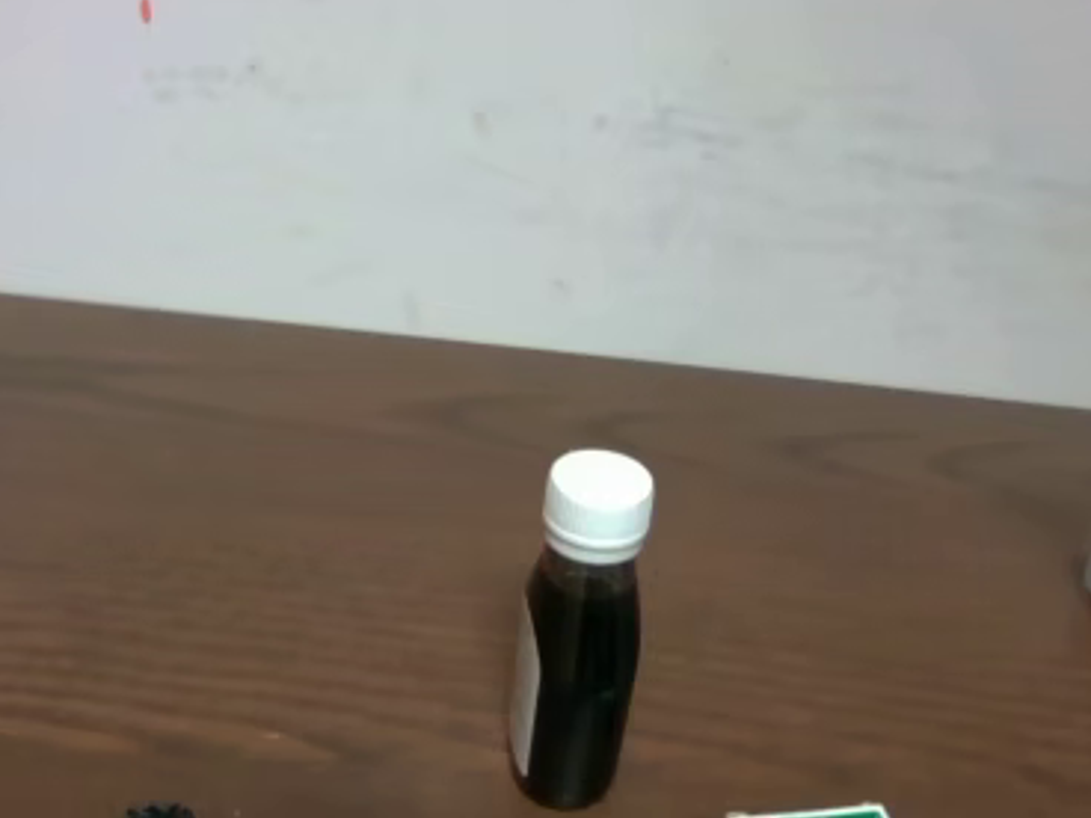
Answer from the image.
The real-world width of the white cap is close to 28mm.
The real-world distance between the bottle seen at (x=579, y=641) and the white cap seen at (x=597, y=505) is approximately 43mm.
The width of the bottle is 34mm.
